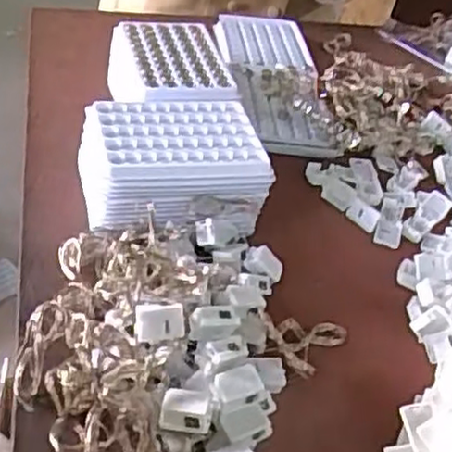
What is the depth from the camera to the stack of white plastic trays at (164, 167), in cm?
54.1
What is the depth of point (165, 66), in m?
0.615
